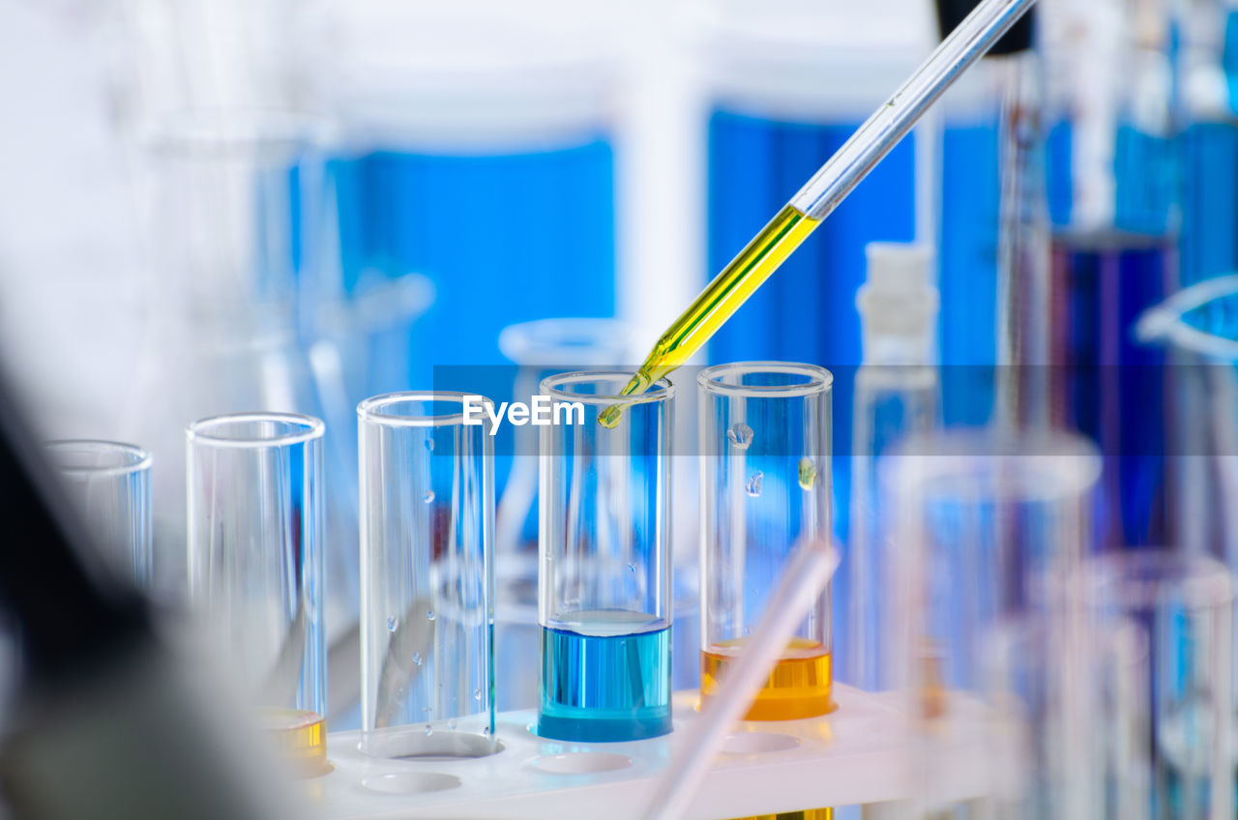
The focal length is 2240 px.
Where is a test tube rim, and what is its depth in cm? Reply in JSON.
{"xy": [990, 446], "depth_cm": 27.3}
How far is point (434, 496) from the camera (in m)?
0.27
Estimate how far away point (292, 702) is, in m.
0.27
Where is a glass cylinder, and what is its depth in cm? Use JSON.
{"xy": [604, 560], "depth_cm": 27.9}
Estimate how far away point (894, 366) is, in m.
0.31
